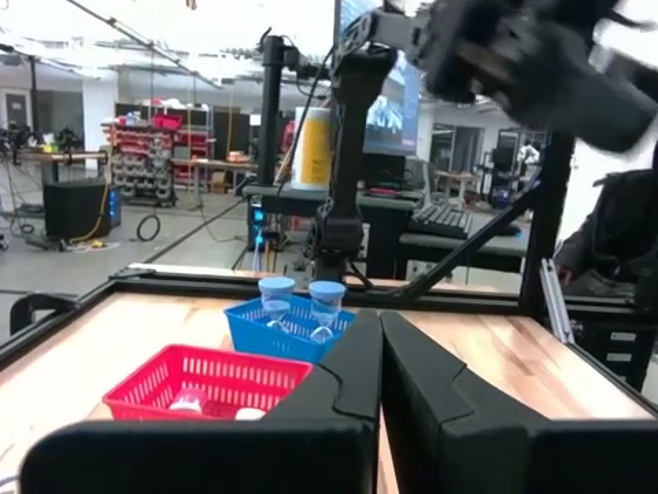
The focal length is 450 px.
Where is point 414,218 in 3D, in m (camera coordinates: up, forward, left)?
(0.074, 1.164, -0.226)

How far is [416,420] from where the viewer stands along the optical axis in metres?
0.07

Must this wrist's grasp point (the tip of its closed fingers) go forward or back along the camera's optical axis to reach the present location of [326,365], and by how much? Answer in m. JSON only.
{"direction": "back", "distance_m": 0.034}

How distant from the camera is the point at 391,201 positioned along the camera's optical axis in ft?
3.68

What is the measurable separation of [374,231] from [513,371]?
589mm

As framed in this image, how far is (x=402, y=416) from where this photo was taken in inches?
3.10

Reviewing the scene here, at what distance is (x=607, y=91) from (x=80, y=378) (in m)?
0.55

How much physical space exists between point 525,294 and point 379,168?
0.68 m

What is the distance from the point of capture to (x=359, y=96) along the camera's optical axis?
0.66m

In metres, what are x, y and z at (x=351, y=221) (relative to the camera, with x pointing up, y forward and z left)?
(0.042, 0.742, -0.038)

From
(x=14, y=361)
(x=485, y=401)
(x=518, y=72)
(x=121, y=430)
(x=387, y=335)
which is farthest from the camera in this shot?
(x=14, y=361)

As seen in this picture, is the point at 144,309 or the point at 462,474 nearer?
the point at 462,474

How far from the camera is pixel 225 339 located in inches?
24.01

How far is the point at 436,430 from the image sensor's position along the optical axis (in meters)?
0.06

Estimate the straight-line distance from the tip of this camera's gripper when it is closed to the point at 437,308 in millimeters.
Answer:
714

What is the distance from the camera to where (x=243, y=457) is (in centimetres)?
3.5

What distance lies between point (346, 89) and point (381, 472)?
50.3cm

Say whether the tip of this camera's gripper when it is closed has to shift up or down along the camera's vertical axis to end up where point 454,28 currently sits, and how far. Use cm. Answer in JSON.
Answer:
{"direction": "up", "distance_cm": 15.3}

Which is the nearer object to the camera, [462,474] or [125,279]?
[462,474]

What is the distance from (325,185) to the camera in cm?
115.0

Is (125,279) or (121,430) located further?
(125,279)

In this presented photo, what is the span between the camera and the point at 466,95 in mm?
290

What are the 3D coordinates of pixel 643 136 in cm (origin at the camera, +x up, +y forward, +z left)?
(6.2, 24.4, -17.7)

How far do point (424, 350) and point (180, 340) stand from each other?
1.865ft

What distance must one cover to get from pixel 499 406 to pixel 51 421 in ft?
1.57

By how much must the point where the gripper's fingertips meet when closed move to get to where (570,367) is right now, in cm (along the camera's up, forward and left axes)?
(-14.8, 50.0, -32.7)

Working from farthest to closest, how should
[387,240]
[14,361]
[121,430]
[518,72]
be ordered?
[387,240]
[14,361]
[518,72]
[121,430]
